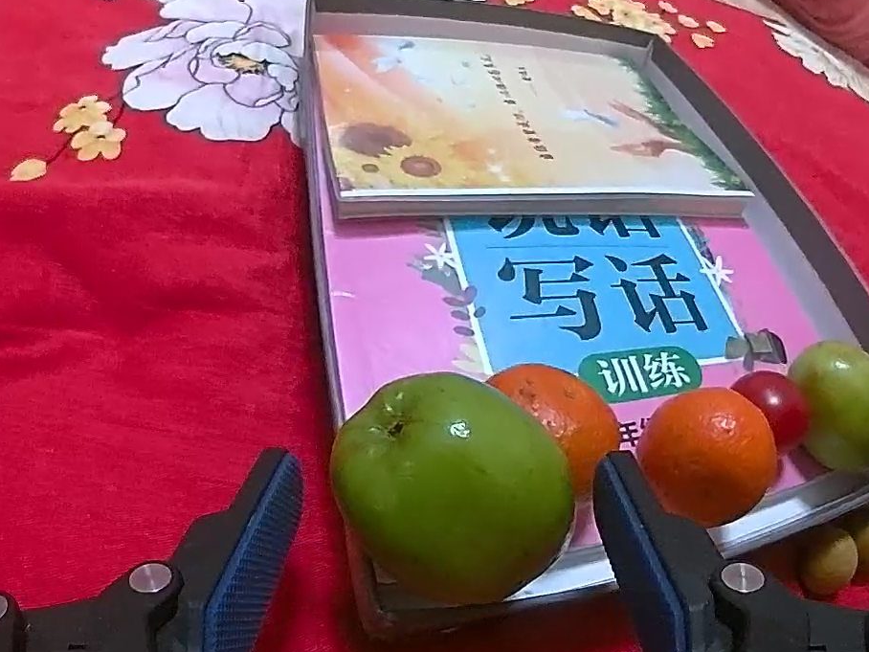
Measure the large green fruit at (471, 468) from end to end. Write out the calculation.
True span ≈ 3.9 cm
Opposite edges: (377, 564), (527, 413)
Apparent span = √((527 - 377)² + (564 - 413)²) = 213 px
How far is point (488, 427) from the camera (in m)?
0.102
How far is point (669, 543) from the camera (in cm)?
8.2
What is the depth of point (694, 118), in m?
0.310
